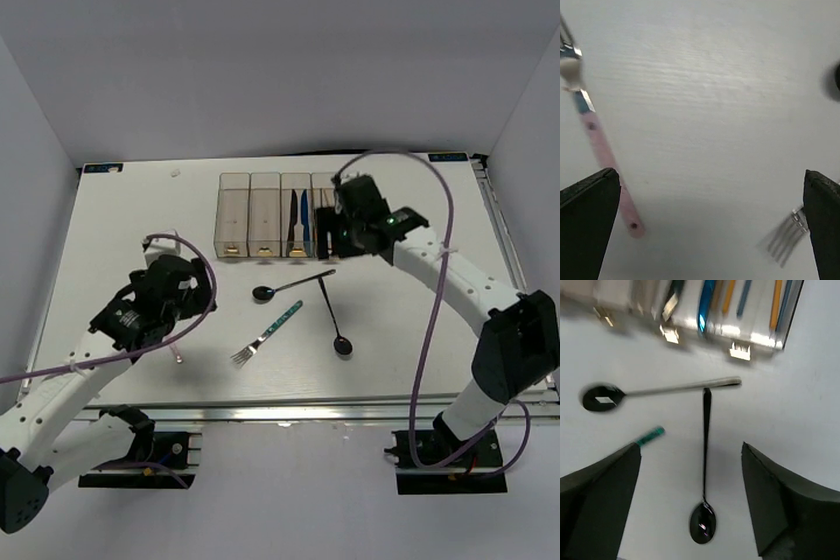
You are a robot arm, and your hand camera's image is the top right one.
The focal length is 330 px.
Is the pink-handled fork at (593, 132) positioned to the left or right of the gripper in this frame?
Left.
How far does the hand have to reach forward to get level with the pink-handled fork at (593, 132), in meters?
0.10 m.
